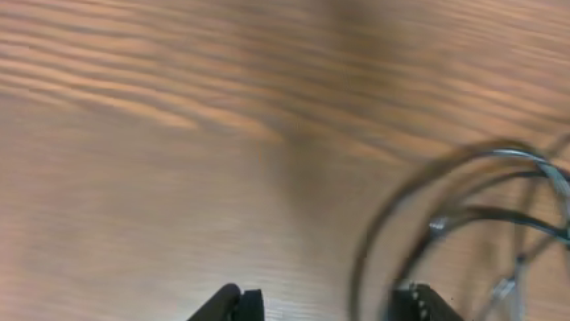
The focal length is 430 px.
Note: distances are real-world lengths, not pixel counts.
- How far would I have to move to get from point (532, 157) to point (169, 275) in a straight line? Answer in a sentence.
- Measured in 3D, the distance from point (532, 157) to point (169, 275) is 0.251 m.
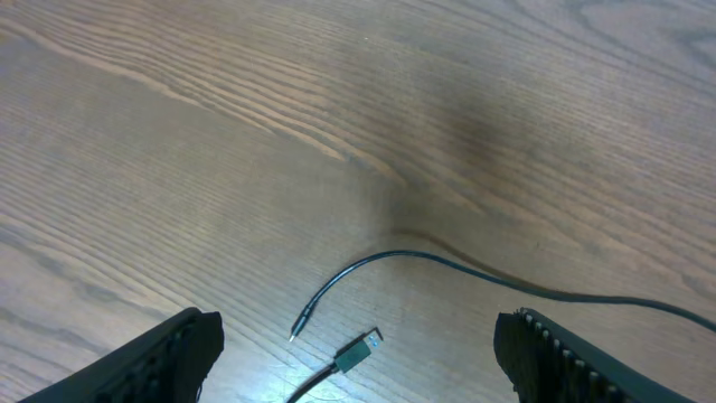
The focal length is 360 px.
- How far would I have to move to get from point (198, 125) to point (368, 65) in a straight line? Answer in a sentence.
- Measured in 3D, the distance from point (198, 125) to point (368, 65) is 0.182 m.
